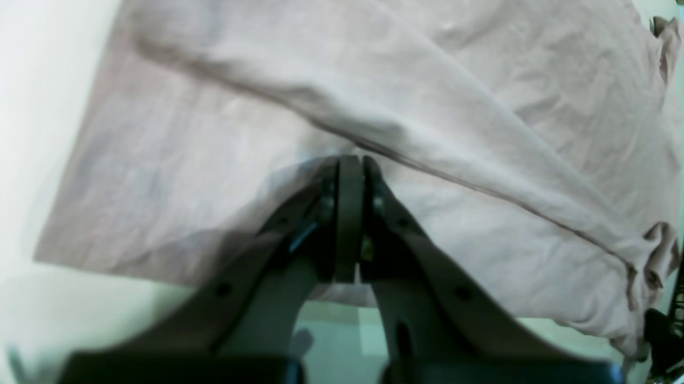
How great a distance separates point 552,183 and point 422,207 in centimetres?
11.9

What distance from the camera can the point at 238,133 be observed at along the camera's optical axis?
10.8cm

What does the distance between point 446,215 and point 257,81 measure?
11.7 centimetres

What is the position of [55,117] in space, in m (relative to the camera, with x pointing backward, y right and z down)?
(-0.083, -0.080, -0.021)

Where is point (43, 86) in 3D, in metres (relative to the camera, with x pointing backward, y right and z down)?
(-0.080, -0.081, -0.029)

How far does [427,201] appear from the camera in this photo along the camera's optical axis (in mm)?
154

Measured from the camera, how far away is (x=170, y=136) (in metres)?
0.098

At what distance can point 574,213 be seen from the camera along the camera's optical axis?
21.2 centimetres

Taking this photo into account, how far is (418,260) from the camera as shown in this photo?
0.071m

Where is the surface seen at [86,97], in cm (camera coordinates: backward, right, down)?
(-8.5, -7.4, -2.7)

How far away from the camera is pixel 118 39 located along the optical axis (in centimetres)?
8.7

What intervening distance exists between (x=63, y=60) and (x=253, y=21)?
56 millimetres

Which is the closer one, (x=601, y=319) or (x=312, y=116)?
(x=312, y=116)

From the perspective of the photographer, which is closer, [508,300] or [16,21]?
[16,21]

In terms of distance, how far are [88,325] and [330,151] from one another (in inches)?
4.17

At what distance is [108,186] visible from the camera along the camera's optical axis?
92mm

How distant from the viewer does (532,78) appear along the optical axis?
195 millimetres

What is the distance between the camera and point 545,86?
200 mm

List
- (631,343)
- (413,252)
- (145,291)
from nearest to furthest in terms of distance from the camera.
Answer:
(413,252) → (145,291) → (631,343)

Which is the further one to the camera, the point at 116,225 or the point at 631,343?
the point at 631,343

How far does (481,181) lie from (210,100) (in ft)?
0.480

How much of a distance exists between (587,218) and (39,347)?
31.5cm

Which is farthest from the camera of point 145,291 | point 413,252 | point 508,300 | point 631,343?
point 631,343
